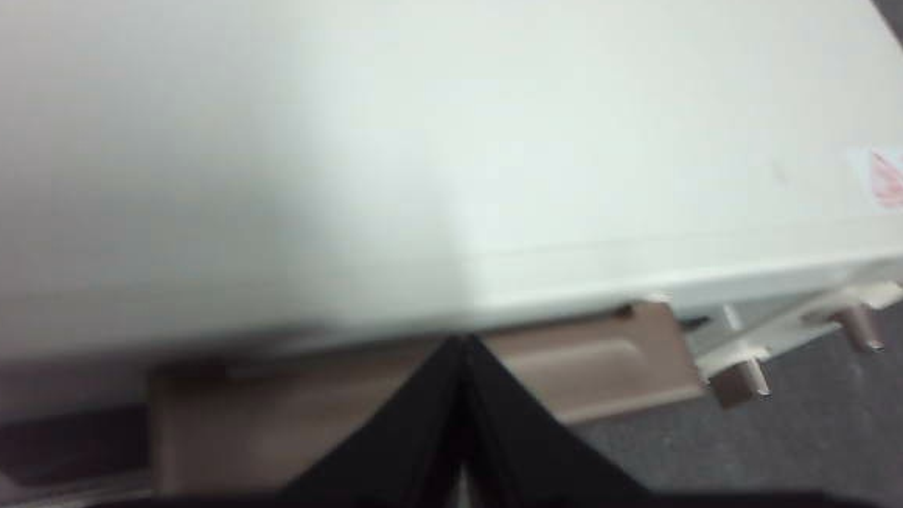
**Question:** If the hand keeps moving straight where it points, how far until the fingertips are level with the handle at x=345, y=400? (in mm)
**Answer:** 18 millimeters

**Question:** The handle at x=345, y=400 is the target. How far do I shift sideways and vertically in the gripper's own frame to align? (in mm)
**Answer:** Left: 25 millimeters, down: 22 millimeters

